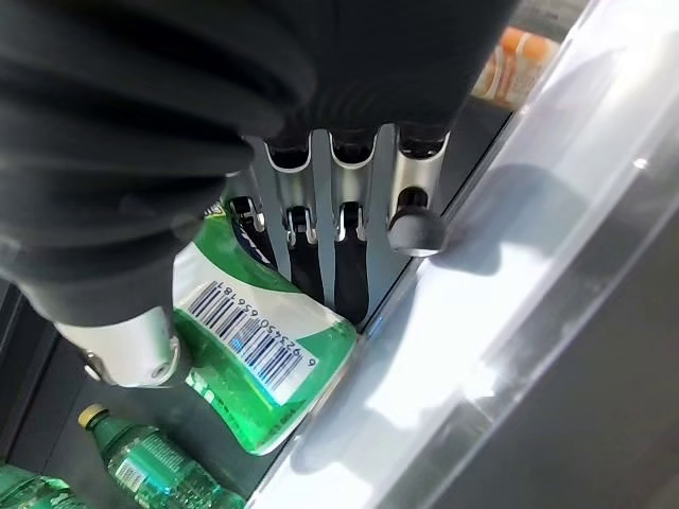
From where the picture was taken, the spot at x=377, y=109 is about 8.2 cm away.
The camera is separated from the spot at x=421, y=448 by 12.3 cm.
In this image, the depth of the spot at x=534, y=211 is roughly 11.5 cm.
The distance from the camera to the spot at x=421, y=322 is 13.6 cm.
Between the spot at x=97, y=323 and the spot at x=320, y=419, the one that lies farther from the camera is the spot at x=320, y=419.
